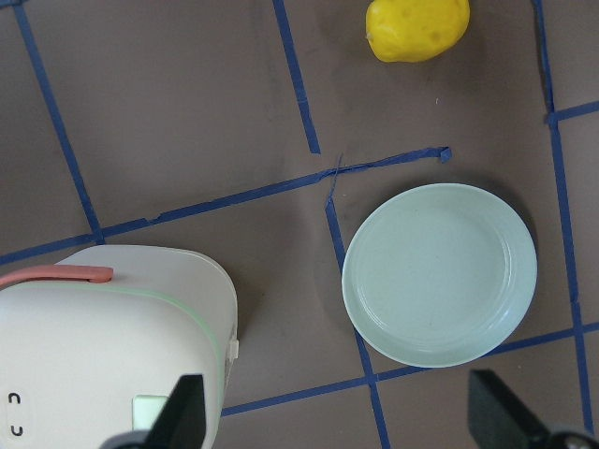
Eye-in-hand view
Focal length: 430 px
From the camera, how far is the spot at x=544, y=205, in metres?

0.453 metres

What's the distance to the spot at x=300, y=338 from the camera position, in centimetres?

48.4 centimetres

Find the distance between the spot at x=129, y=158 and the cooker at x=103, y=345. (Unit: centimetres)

21.5 centimetres

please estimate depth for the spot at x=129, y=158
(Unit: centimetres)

44.0 centimetres

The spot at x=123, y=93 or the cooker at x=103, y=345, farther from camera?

the spot at x=123, y=93

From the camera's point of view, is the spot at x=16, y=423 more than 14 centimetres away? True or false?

true

